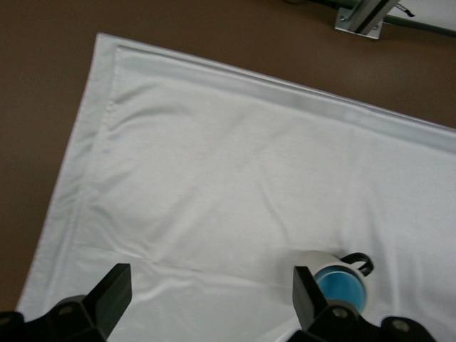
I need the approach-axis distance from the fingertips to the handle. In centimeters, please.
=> 29.5
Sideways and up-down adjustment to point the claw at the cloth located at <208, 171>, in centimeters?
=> 2.8 to the left, then 3.9 up
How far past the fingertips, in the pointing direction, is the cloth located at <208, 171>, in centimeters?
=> 32.2
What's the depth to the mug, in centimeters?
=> 39.1
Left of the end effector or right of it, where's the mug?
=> right
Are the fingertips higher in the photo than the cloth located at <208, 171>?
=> no
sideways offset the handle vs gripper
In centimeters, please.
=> 22.8 to the right
